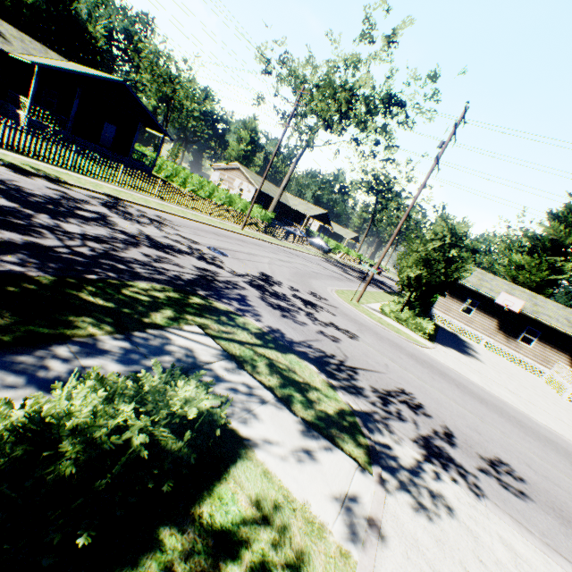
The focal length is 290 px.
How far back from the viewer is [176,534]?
2615mm

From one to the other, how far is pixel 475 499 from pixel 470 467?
1031 mm

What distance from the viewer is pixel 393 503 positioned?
4055 millimetres

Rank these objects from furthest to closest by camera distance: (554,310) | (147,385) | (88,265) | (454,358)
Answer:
1. (554,310)
2. (454,358)
3. (88,265)
4. (147,385)

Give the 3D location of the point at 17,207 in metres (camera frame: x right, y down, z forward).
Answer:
(-7.19, -2.09, 7.66)

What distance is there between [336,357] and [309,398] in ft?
9.41

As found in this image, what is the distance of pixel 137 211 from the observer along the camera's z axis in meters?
13.7

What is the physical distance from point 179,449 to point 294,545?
5.15 feet

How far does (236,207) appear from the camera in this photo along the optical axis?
32.0 m

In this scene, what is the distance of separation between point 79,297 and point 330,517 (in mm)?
5184

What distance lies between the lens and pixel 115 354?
13.8 feet

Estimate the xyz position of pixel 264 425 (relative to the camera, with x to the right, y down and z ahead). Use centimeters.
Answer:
(-31, 208, 425)

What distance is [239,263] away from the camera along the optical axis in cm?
1345

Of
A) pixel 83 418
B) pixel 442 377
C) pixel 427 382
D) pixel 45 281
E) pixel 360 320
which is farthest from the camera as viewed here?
pixel 360 320

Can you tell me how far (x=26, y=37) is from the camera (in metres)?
24.8

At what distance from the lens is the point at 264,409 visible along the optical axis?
458cm

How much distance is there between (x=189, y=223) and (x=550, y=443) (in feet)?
61.4

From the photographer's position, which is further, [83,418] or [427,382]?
[427,382]

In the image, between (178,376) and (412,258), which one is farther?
(412,258)

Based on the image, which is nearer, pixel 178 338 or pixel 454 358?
pixel 178 338

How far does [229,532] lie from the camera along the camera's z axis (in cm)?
283

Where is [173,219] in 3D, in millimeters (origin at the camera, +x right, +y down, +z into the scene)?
(-6257, -3714, 15953)

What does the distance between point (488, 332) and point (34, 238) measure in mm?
31635
